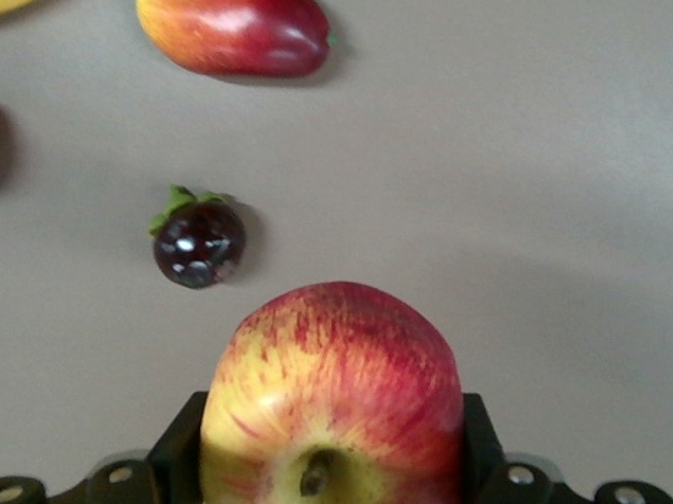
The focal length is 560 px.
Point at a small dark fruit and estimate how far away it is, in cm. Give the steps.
Position in the image: (198, 241)
Opposite edges: (173, 282), (221, 196)
Apparent span = √((221 − 173)² + (282 − 196)²) = 98 px
Real span ≈ 6.4 cm
Depth = focal length × real span ÷ apparent span = 560 × 6.4 ÷ 98 = 36.6 cm
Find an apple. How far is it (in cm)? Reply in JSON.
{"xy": [332, 426], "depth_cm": 12.7}
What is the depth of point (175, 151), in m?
0.396
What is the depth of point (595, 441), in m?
0.430
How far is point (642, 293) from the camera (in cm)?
40.6
